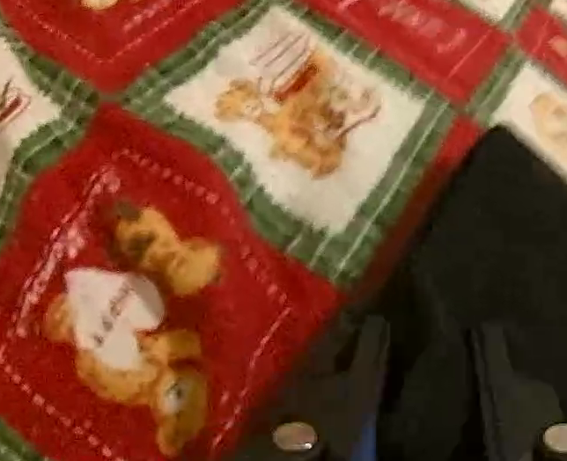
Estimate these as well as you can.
what is distance between the spot at (136, 5) and the spot at (375, 267)
Measure in m.
Answer:
0.127 metres
Using depth, how far is the spot at (209, 189) from the spot at (246, 110) (m)?
Answer:
0.034 metres
Relative to the camera, is the spot at (136, 5) farther off than the spot at (465, 409)? Write 1 for yes and 0 for no.
Answer:
1
Quick check: how far is the spot at (465, 409) from the spot at (434, 218) (m)?
Answer:
0.052 metres
